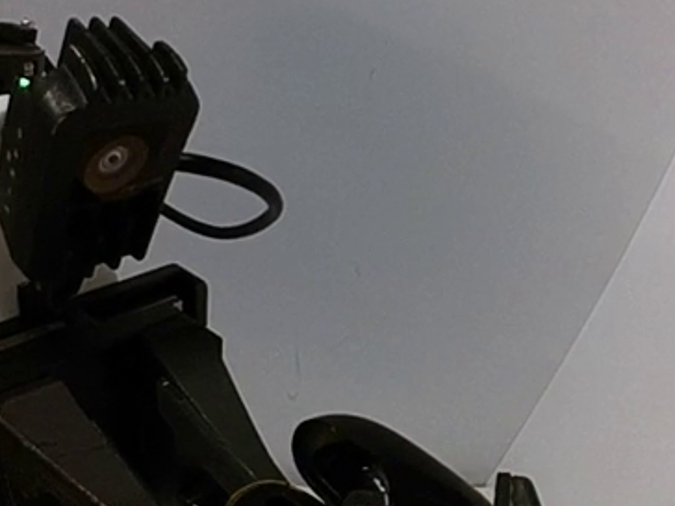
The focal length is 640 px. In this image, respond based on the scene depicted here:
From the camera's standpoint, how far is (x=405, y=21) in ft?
1.64

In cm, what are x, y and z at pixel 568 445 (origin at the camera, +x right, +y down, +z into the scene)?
(28.5, 25.0, 74.7)

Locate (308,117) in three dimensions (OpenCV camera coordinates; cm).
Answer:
(-2.4, -11.0, 51.5)

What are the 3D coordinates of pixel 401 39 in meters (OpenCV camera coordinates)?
(0.051, -0.177, 0.507)

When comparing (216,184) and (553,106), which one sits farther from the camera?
(553,106)

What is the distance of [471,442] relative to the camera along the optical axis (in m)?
0.79

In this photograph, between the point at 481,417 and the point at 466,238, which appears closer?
the point at 466,238

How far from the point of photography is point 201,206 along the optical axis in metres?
0.52

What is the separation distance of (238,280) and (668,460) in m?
0.50

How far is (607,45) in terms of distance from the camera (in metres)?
0.58

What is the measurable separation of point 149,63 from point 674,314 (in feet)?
2.24

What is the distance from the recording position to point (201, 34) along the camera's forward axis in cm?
45.4

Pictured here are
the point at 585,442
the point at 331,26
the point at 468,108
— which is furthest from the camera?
the point at 585,442

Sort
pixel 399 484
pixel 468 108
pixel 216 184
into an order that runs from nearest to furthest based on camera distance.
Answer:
1. pixel 399 484
2. pixel 216 184
3. pixel 468 108

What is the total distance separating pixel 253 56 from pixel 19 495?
0.40 meters

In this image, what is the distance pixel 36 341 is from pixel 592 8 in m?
0.58

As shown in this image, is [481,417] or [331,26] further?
[481,417]

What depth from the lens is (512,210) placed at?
63.4cm

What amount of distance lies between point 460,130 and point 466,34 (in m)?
0.09

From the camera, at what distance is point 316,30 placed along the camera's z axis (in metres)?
0.48

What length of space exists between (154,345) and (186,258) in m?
0.39

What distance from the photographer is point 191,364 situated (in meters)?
0.16

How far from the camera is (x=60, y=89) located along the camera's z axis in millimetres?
103
